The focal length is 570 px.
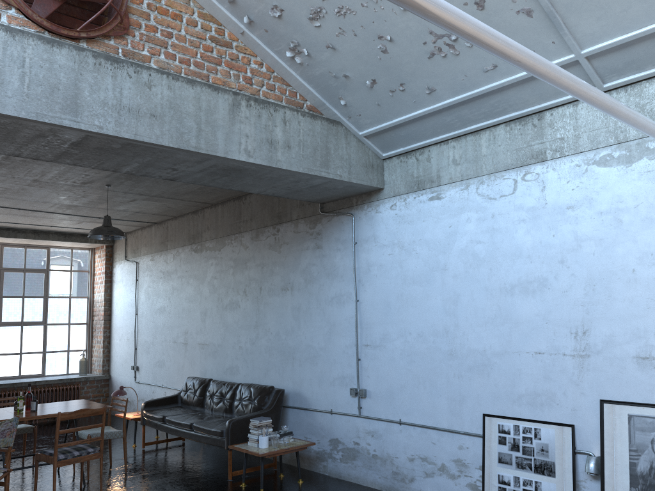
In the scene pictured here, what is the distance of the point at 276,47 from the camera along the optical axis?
5.59 meters

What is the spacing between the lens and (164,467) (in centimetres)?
764

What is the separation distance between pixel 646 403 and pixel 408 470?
8.63 feet

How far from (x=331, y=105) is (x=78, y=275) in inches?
366

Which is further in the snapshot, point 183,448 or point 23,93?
point 183,448

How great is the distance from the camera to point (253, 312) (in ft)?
27.8

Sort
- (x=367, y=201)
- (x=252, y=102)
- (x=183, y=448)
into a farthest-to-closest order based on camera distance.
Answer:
1. (x=183, y=448)
2. (x=367, y=201)
3. (x=252, y=102)

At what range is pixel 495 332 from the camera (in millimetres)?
5425

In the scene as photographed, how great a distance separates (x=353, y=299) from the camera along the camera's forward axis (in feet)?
22.7

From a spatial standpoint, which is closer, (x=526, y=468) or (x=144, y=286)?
(x=526, y=468)

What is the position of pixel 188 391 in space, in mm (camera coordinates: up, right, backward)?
(-2321, -2210, -9009)

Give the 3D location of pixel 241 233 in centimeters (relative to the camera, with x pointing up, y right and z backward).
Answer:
(20, -135, -888)

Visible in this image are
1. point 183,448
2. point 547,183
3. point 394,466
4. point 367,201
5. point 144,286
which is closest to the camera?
point 547,183

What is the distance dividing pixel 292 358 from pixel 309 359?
0.35 meters

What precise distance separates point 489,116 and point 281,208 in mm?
3517

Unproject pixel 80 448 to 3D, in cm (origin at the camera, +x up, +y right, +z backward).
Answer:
(-232, -282, -648)

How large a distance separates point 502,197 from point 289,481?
4147 millimetres

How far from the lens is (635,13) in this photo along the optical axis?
13.5 ft

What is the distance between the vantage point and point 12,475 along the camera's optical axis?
7.40m

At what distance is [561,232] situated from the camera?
500 centimetres

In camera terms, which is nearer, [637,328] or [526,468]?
[637,328]

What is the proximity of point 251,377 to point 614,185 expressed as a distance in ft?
18.6

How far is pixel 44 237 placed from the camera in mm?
11841
